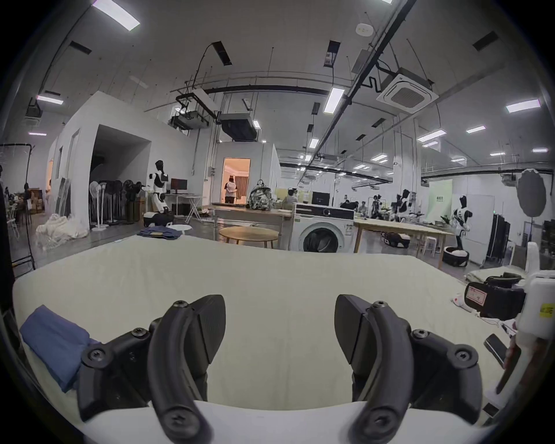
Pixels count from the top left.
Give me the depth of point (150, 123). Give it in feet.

10.8

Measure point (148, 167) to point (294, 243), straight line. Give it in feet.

15.6

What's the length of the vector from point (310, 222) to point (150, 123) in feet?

17.2

